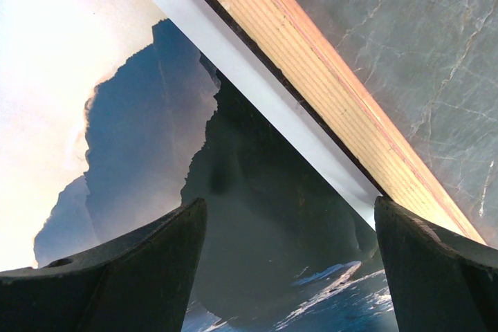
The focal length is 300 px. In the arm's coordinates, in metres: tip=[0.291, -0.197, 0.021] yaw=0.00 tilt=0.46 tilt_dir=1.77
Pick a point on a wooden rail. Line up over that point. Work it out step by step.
Wooden rail: pixel (341, 104)
Spot straight below the gripper: (291, 194)
Error right in the image ~ 0.022 m
Error up in the image ~ 0.051 m
Image right, in the arm's axes = (cos(yaw), sin(yaw)) = (cos(0.00), sin(0.00)) = (1.000, 0.000)
Image up, in the arm's axes = (-sin(yaw), cos(yaw)) = (0.000, 1.000)
Move = error right * image right + error up * image up = 0.022 * (1.000, 0.000) + 0.051 * (0.000, 1.000) = (0.022, 0.051) m
New position = tip + move = (0.291, -0.197) + (0.022, 0.051) = (0.313, -0.146) m
Distance to move = sqrt(0.022**2 + 0.051**2) = 0.056 m
Lined up before the move (within 0.02 m)? 0.056 >= 0.02, so no
